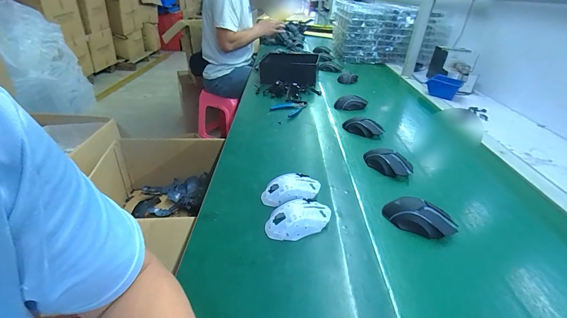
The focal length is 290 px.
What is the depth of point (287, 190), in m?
0.535
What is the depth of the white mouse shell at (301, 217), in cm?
48.8
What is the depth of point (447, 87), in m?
1.087
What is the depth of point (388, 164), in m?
0.641
